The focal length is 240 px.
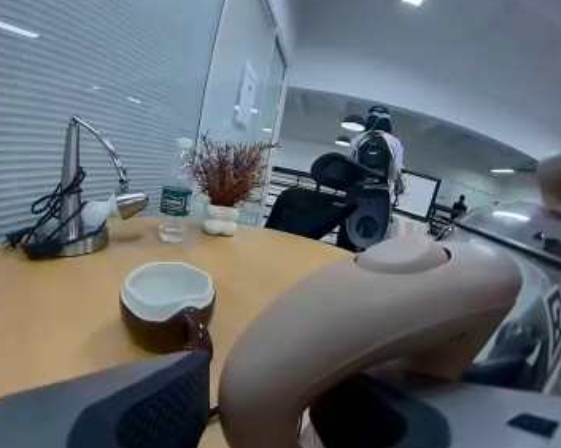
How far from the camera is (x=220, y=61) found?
4.060 ft

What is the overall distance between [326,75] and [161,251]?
3.38 metres

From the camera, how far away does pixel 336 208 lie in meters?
1.05

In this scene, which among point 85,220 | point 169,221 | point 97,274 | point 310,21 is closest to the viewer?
point 97,274

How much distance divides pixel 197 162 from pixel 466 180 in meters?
4.76

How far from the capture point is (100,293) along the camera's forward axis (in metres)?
0.27

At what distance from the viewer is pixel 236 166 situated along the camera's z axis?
56.6 centimetres

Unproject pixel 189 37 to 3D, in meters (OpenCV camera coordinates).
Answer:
(-0.395, -0.868, 0.909)

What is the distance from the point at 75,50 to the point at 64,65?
0.194 feet

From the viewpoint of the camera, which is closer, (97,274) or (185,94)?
(97,274)

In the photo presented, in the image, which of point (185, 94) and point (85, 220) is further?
point (185, 94)

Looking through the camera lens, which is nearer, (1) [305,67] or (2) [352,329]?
(2) [352,329]

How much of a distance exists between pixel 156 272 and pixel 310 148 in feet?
13.34

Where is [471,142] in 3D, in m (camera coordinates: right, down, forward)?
(3.332, -1.466, 3.555)

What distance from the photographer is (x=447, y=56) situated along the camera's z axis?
261.6 centimetres

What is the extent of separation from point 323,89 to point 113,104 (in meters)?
3.02

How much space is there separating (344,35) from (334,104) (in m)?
1.14

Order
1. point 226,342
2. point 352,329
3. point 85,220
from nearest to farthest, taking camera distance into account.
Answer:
point 352,329 < point 226,342 < point 85,220

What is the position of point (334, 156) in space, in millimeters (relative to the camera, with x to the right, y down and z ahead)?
(200, -250, 868)

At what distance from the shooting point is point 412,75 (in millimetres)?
2786

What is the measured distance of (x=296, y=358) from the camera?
5.8cm

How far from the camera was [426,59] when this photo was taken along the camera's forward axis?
2.69m

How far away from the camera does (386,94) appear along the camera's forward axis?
9.567 ft
